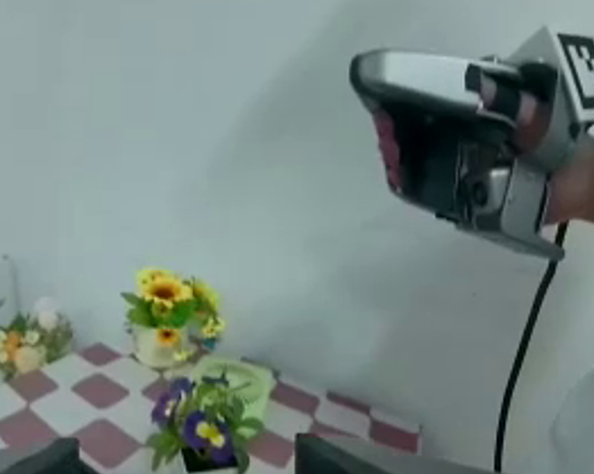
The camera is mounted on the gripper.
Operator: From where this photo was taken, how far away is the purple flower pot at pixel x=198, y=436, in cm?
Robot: 28.2 cm
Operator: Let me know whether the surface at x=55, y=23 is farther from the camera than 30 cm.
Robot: yes
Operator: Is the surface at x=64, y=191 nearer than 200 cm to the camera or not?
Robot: yes
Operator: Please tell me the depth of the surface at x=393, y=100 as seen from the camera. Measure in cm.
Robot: 21.9 cm
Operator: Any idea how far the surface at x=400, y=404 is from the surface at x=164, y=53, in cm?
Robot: 87.8 cm
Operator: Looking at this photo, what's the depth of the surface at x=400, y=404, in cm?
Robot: 61.1 cm
